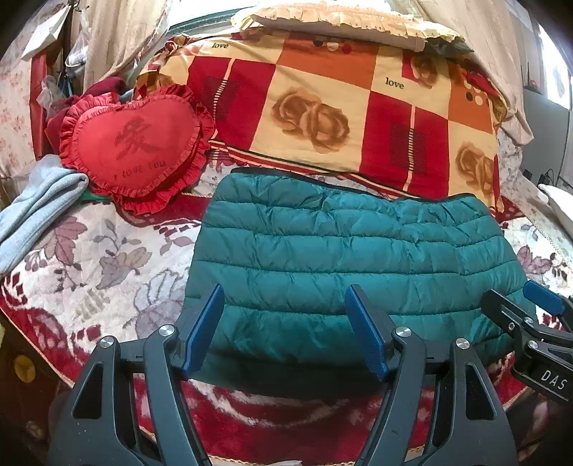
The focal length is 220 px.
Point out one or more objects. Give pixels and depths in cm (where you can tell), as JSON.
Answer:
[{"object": "pale grey-blue garment", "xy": [35, 211]}, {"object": "red heart cushion", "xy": [133, 143], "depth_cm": 41.7}, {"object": "floral bedspread", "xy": [107, 272], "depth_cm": 32.0}]

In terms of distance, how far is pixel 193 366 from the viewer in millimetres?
67

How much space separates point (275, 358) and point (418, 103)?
68.9 cm

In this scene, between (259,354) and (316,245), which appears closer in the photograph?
(259,354)

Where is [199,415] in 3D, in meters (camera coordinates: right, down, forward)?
(-0.087, 0.187, 0.159)

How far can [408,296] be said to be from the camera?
17.1 cm

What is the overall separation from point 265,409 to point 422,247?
235 mm

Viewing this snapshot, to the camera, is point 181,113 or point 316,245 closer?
point 316,245

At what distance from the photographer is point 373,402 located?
164 millimetres

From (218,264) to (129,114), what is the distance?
1.745ft

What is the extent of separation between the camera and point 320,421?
158 millimetres

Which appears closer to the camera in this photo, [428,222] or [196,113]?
[428,222]

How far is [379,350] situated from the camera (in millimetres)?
69

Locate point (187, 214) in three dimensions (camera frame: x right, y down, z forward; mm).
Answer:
(-229, -50, 493)

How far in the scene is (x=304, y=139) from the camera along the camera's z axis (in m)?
0.514

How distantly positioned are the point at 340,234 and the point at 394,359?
0.546 feet

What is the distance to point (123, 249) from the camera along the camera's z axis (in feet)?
1.265

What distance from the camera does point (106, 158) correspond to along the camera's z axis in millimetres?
380
